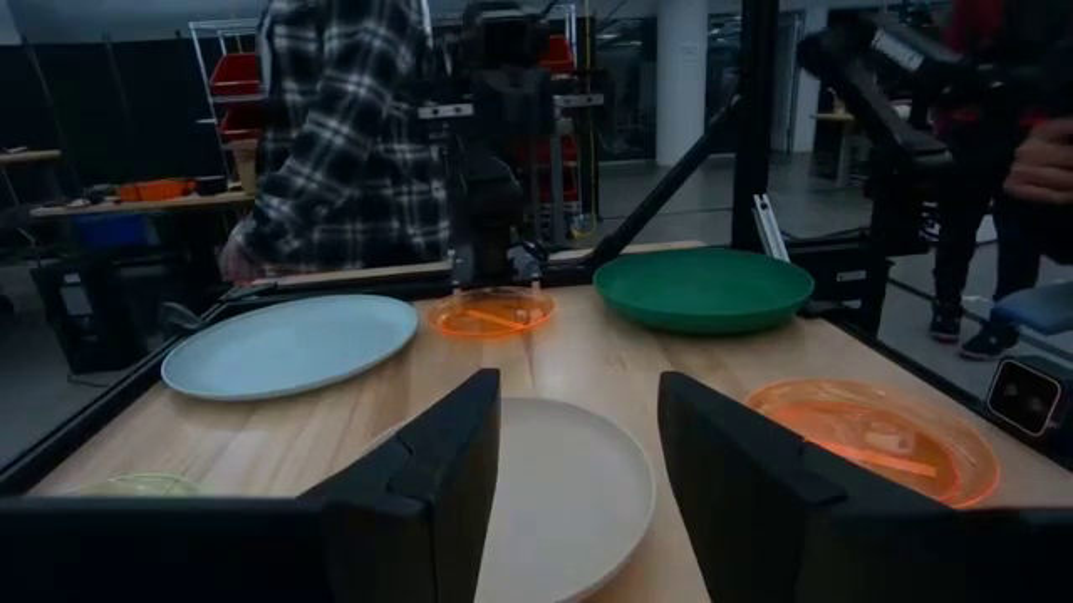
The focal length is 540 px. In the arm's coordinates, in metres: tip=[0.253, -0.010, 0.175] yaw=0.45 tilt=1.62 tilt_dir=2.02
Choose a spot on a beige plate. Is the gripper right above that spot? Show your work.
Beige plate: at (562, 493)
Where the gripper would land: below the picture
Offset right in the picture: about -0.006 m
Offset up in the picture: about 0.212 m
Picture right, in the arm's axes = (cos(yaw), sin(yaw)) = (cos(0.45), sin(0.45)) = (0.900, 0.435)
Picture up, in the arm's axes = (-sin(yaw), cos(yaw)) = (-0.435, 0.900)
Move = offset right * picture right + offset up * picture up = -0.006 * (0.900, 0.435) + 0.212 * (-0.435, 0.900) = (-0.098, 0.188) m
New position = tip + move = (0.253, -0.010) + (-0.098, 0.188) = (0.155, 0.178) m
Length of the move = sqrt((-0.098)^2 + 0.188^2) = 0.212 m
Lined up (within 0.02 m)? 0.212 >= 0.02, so no
